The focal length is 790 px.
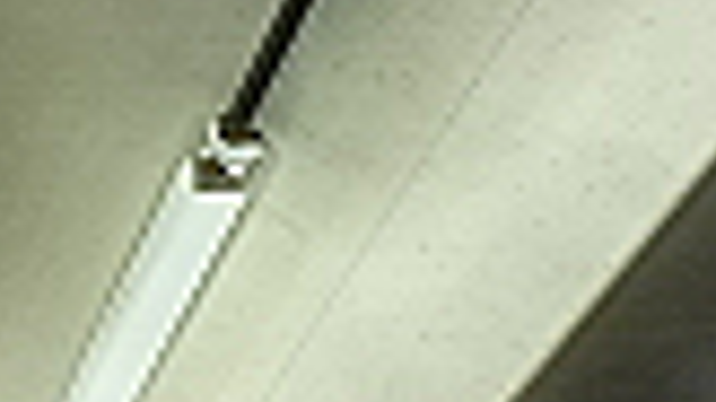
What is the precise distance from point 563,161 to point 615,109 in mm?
62

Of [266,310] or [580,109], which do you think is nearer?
[580,109]

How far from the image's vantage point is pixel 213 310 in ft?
3.001

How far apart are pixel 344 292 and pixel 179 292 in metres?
0.183

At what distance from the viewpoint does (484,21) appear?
2.305ft

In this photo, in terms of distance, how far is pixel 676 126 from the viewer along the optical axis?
647 millimetres

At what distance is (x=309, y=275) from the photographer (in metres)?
0.844

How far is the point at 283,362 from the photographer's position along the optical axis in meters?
0.887

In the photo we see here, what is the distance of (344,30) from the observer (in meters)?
0.759

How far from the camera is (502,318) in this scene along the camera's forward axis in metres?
0.744

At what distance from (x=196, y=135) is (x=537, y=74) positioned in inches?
12.31

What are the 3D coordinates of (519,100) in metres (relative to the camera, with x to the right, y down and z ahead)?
(0.142, -0.089, 0.703)

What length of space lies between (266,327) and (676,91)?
0.492 m

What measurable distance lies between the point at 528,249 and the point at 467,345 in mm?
116

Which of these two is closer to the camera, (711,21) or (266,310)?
(711,21)

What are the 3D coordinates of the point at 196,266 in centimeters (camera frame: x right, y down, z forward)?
(-17.2, 7.0, 83.6)

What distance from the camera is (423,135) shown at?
0.748 metres

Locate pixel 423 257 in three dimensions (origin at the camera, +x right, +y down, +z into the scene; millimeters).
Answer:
(63, 55, 775)

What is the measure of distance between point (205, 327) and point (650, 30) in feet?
1.898

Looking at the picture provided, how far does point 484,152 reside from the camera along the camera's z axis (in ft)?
2.383

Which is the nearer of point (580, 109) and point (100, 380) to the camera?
point (580, 109)
